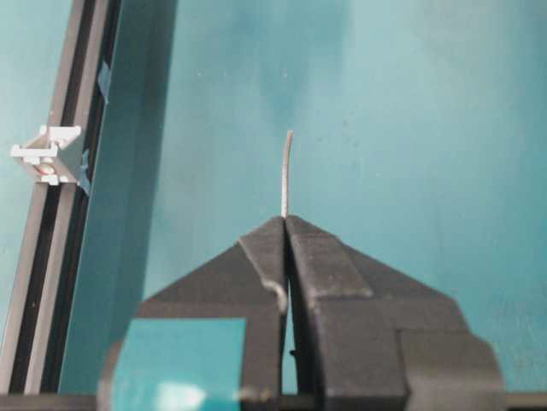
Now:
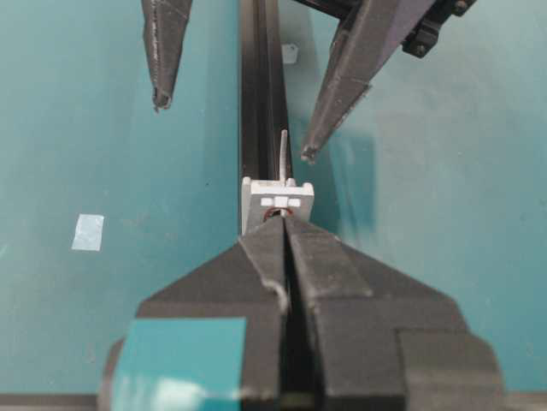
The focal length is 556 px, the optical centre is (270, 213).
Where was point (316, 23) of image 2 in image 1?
out of view
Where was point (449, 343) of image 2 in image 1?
on the gripper
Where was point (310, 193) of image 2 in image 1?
[55, 154]
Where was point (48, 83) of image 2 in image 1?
out of view
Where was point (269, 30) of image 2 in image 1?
out of view
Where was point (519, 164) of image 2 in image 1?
[339, 84]
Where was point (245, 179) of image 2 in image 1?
[41, 128]
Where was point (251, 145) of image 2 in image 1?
[61, 92]
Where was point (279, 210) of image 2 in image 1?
[40, 164]
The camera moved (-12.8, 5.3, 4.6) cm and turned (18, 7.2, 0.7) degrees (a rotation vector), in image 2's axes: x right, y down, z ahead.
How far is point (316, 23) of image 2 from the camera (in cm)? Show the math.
In image 1: out of view, so can't triangulate
Depth by eye ≈ 34.1 cm
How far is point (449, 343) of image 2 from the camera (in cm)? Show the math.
In image 1: it moves with the camera, so can't triangulate
Depth by eye ≈ 7.4 cm
